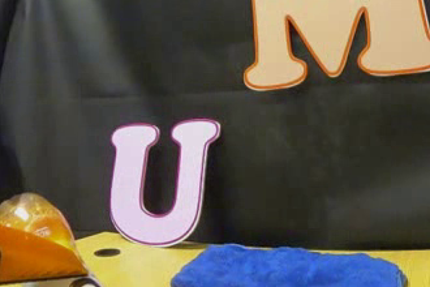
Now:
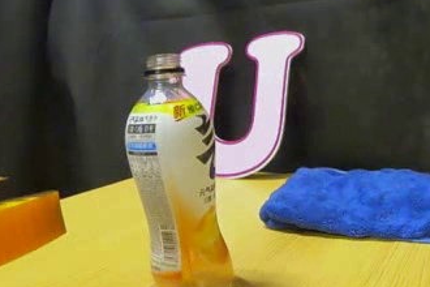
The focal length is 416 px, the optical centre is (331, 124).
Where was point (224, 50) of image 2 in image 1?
[152, 132]
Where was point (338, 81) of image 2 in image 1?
[249, 165]
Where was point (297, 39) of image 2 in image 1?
[214, 127]
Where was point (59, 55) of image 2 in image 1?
[9, 121]
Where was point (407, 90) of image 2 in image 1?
[307, 174]
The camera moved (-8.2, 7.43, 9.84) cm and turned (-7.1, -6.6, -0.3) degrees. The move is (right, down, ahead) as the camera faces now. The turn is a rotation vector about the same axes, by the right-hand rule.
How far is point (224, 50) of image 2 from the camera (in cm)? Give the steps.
In image 1: (152, 132)
Lens distortion: too large to triangulate
Depth by eye ≈ 79.5 cm
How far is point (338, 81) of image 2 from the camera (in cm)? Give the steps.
In image 1: (249, 165)
Lens distortion: too large to triangulate
Depth by eye ≈ 73.2 cm
